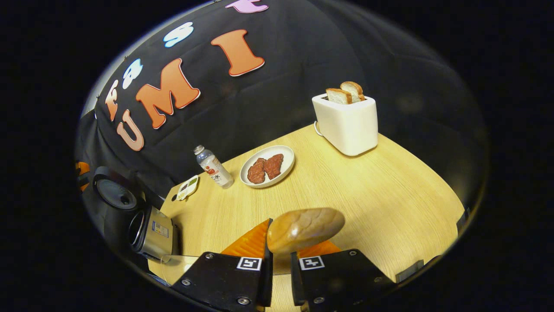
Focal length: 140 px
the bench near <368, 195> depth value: 0.246 m.
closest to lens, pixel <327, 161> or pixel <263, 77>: Pixel <327, 161>.
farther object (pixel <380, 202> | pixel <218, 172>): Pixel <218, 172>.
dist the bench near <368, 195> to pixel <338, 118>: 0.212 m.
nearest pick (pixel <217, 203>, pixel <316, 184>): Pixel <316, 184>.
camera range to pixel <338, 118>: 0.299 m.
